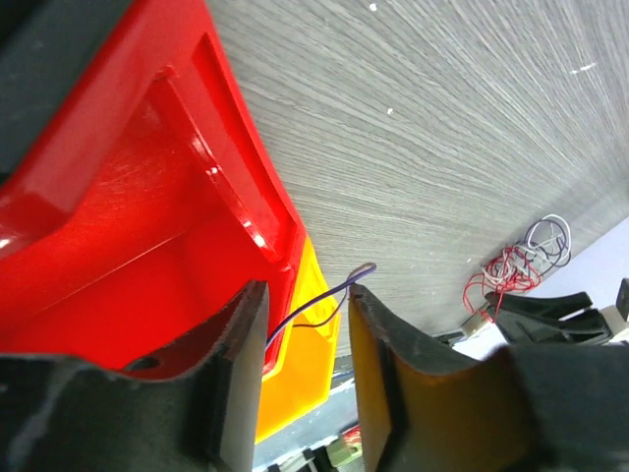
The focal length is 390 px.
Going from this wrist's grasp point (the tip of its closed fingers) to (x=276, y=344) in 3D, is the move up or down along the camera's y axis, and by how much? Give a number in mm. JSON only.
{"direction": "down", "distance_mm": 23}

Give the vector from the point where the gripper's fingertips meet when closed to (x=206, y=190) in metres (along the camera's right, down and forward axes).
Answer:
(-0.044, -0.039, 0.019)

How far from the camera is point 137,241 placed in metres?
0.171

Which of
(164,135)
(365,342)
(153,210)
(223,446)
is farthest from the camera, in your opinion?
(153,210)

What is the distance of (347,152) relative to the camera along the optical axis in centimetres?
20.0

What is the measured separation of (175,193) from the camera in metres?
0.162

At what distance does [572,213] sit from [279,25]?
538mm

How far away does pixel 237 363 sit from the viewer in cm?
8.6

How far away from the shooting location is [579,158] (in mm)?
375

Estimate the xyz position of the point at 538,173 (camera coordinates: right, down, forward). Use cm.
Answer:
(20.4, -5.9, 35.1)

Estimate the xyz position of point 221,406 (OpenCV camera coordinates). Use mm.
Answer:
(-18, 32, 72)

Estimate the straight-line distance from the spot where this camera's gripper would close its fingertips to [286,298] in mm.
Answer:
13

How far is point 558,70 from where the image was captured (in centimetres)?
23.9

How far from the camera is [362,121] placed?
0.188m

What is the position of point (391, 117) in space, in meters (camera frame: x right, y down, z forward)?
(0.039, -0.061, 0.196)

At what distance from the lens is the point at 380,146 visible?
0.689 feet

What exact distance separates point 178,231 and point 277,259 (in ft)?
0.176

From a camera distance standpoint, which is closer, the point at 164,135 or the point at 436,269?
the point at 164,135

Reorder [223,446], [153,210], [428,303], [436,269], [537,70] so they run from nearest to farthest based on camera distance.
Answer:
[223,446] → [153,210] → [537,70] → [436,269] → [428,303]

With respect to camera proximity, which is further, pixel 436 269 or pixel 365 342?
pixel 436 269

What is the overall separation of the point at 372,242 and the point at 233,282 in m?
0.153

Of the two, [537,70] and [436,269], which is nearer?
[537,70]

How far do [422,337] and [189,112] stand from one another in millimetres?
76

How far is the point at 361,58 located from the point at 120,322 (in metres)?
0.151

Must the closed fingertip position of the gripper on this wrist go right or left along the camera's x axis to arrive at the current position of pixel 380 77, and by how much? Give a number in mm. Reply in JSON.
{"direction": "right", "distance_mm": 33}

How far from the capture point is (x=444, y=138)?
0.233 metres

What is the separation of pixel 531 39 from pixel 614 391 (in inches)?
8.94
